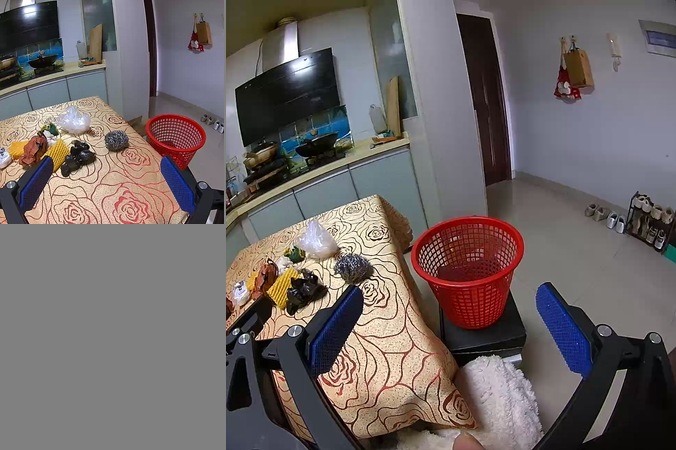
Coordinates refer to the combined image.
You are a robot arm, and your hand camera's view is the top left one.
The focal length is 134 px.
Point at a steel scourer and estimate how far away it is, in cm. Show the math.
Location: (116, 139)
Edge pixels: (105, 143), (128, 138)
Apparent size = √((128 - 105)² + (143 - 138)²) = 24 px
Physical size ≈ 5.9 cm
Depth = focal length · physical size / apparent size = 134 · 5.9 / 24 = 32.9 cm
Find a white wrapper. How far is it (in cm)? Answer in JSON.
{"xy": [2, 157], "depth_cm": 28.5}
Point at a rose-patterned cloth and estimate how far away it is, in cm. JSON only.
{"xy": [84, 203], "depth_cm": 21.0}
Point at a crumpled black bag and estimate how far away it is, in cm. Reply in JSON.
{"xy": [77, 157], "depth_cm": 28.1}
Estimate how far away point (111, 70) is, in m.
1.151
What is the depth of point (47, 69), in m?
1.237
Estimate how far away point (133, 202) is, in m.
0.205
